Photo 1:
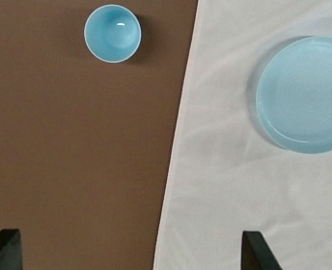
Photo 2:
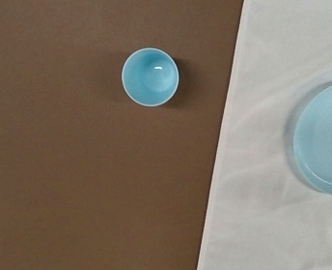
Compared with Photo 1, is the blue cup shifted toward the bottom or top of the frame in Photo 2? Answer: bottom
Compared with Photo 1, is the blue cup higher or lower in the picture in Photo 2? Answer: lower
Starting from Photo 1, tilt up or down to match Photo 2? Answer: up
